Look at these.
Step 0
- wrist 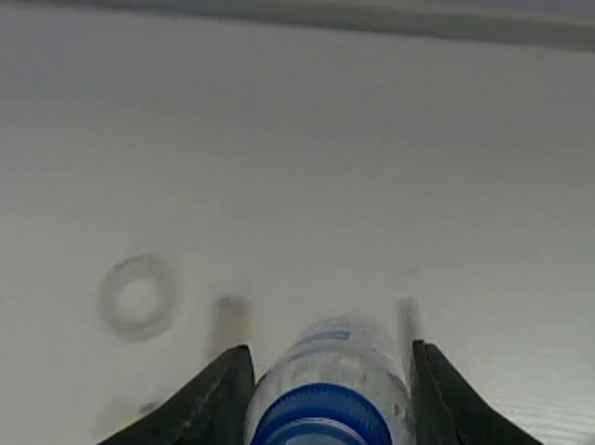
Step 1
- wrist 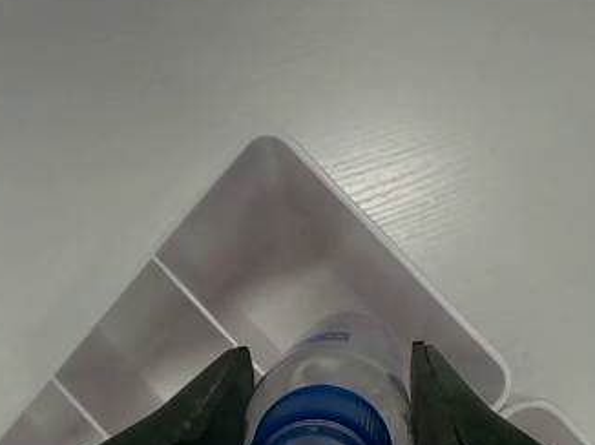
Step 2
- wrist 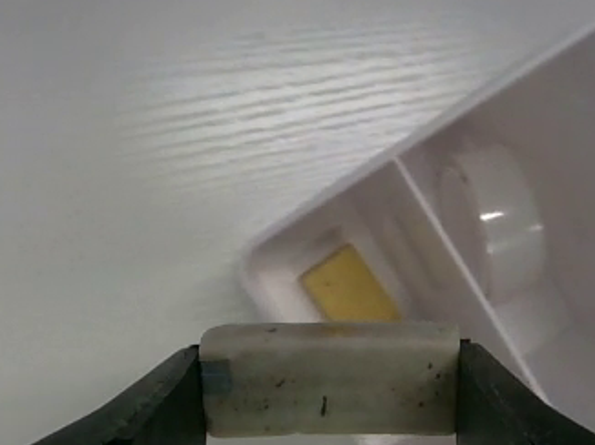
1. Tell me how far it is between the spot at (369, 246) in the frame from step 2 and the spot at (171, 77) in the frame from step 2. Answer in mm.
roughly 92 millimeters
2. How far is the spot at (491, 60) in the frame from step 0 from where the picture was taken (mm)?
roughly 537 millimeters
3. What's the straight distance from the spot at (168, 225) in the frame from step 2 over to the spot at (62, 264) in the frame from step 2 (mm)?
roughly 39 millimeters
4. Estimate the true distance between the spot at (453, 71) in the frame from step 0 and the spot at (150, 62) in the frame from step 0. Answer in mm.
roughly 238 millimeters
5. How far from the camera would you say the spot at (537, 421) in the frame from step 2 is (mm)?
roughly 96 millimeters
